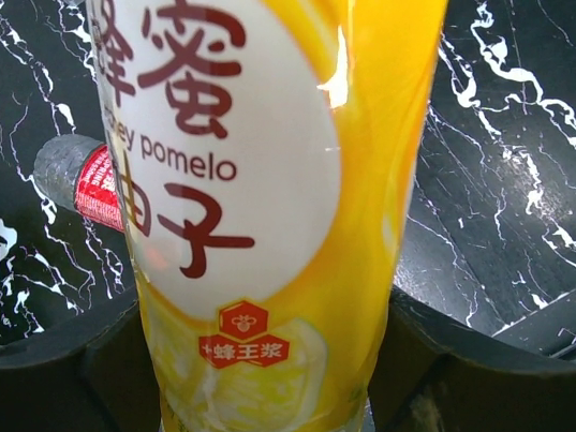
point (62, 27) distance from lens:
0.40 m.
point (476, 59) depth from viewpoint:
0.37 m.
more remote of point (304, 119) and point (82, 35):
Point (82, 35).
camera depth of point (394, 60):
0.06 m.
